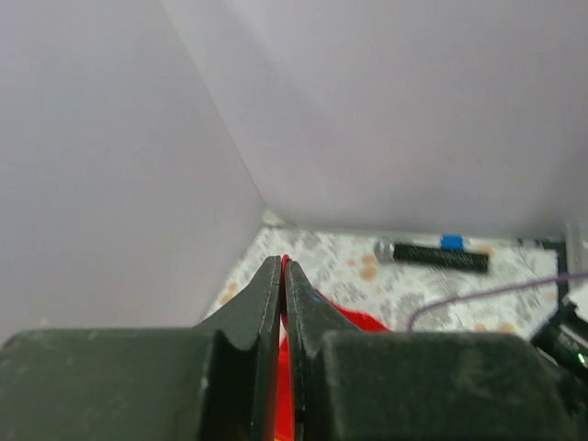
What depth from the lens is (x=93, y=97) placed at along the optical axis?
2.091ft

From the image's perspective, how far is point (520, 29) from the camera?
1.620 feet

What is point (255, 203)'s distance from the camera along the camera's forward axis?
1059mm

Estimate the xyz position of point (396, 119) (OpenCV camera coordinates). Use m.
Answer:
(0.210, -0.199, 0.688)

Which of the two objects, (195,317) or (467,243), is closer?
(467,243)

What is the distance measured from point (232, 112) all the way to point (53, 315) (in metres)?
0.577

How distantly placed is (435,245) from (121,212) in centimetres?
66.9

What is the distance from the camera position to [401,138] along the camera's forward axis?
71.0cm

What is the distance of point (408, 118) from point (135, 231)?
577mm

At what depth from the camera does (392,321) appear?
0.701m

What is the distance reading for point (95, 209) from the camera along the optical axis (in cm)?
65.2

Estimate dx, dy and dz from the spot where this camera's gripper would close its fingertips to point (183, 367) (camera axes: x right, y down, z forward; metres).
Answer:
(-0.008, -0.005, -0.117)

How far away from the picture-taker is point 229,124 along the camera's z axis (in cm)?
92.2

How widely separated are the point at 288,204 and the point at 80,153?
55.2 centimetres

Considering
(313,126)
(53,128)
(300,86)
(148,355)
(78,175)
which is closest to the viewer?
(148,355)

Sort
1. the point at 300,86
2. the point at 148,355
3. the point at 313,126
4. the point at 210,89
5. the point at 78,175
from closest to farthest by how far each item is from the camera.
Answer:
the point at 148,355 < the point at 78,175 < the point at 300,86 < the point at 313,126 < the point at 210,89

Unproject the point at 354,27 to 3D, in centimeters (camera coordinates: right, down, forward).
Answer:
(11.3, -32.9, 59.9)

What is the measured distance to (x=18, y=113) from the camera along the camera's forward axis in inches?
21.32

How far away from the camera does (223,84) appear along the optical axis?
2.752 feet

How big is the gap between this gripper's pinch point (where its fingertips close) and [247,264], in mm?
838

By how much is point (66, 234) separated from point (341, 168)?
0.569 m

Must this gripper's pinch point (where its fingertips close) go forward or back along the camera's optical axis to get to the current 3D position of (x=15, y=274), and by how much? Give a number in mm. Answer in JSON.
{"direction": "forward", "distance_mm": 400}

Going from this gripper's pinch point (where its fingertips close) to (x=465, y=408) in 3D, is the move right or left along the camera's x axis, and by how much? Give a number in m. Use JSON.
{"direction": "right", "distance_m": 0.016}

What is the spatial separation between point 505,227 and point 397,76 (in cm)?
39.4

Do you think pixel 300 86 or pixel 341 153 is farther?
pixel 341 153

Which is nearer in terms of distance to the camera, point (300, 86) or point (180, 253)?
point (300, 86)

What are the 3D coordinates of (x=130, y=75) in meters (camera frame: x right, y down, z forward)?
(-0.305, -0.288, 0.695)
